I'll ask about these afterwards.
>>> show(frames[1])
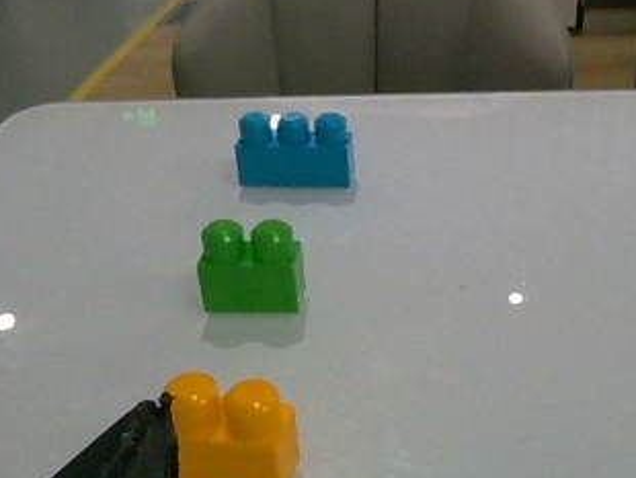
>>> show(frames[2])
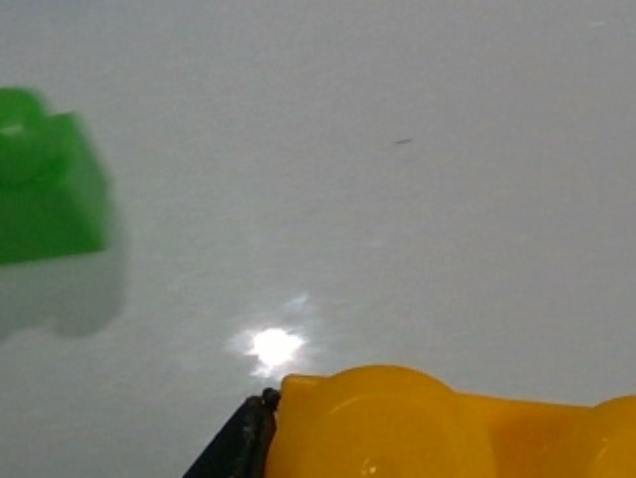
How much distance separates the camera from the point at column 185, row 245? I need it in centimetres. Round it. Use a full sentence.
Along the camera's viewing axis, the point at column 185, row 245 is 29 cm out.
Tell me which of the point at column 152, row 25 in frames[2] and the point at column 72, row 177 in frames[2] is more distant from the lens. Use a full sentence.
Given the point at column 152, row 25 in frames[2] and the point at column 72, row 177 in frames[2], the farther one from the lens is the point at column 152, row 25 in frames[2].
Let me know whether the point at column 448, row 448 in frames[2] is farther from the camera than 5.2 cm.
yes
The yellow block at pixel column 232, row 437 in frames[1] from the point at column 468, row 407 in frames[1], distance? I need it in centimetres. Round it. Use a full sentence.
The segment joining the yellow block at pixel column 232, row 437 in frames[1] and the point at column 468, row 407 in frames[1] has a length of 14 cm.
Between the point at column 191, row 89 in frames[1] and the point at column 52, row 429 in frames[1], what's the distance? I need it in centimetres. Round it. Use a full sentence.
Between the point at column 191, row 89 in frames[1] and the point at column 52, row 429 in frames[1], the distance is 61 cm.
